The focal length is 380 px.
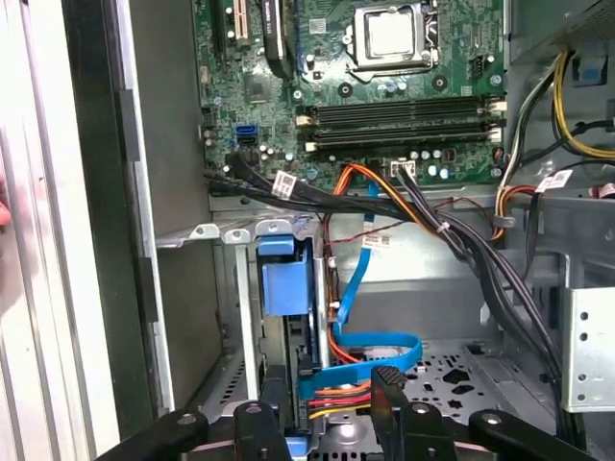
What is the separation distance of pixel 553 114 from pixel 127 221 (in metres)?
0.30

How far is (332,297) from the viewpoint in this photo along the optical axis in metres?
0.29

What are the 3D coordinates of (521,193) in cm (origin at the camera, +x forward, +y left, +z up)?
(28.4, -16.2, 3.2)

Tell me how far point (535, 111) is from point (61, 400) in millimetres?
522

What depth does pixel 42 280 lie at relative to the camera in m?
0.37

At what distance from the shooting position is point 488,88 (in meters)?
0.30

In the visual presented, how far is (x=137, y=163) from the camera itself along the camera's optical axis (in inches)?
6.88

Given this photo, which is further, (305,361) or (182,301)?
(182,301)

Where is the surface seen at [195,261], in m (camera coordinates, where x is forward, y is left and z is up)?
(0.299, 0.087, -0.020)

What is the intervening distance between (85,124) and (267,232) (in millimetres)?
95

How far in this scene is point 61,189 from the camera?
1.179 ft

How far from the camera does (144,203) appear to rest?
0.580 ft

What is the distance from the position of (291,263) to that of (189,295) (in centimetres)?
12.2

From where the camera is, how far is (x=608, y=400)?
179 millimetres

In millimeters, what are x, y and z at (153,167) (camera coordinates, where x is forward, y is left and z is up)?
(226, 91, 41)

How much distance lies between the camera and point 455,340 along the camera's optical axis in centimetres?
34.9

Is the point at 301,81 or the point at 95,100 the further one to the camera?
the point at 301,81

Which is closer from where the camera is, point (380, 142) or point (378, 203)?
point (378, 203)

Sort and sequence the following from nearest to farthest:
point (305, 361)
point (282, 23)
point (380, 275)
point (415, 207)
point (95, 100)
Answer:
point (95, 100) < point (305, 361) < point (282, 23) < point (415, 207) < point (380, 275)

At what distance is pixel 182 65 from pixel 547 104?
0.959ft

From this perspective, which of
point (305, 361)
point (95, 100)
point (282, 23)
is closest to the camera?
point (95, 100)

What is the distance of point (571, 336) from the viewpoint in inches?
6.97

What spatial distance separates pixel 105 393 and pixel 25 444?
106mm
